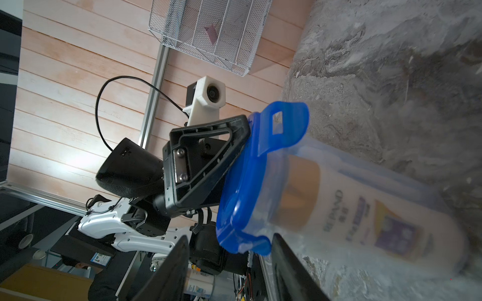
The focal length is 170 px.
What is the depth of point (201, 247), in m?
0.333
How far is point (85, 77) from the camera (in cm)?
60.7
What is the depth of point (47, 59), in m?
0.594
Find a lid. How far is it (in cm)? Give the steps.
Position in the image: (278, 130)
Opposite edges: (236, 252), (281, 102)
Size in pixels = √((281 − 236)² + (252 − 102)²) = 157 px
Physical size ≈ 8.9 cm
Distance from the camera = focal length × physical size / size in pixels = 170 × 8.9 / 157 = 9.6 cm
